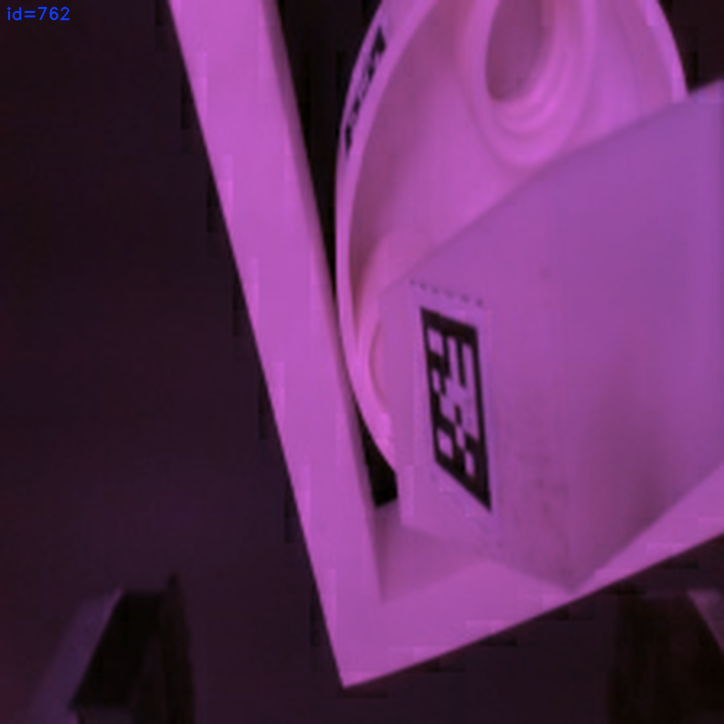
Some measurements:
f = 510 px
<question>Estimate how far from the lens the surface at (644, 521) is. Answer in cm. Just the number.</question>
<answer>7.9</answer>
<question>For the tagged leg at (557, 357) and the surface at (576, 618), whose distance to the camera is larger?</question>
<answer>surface at (576, 618)</answer>
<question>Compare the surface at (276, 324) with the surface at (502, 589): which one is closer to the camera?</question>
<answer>surface at (276, 324)</answer>
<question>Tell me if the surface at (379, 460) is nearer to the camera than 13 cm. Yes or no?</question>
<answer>no</answer>
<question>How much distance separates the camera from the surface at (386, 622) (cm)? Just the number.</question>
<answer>18.0</answer>
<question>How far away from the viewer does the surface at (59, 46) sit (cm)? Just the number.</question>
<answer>14.5</answer>
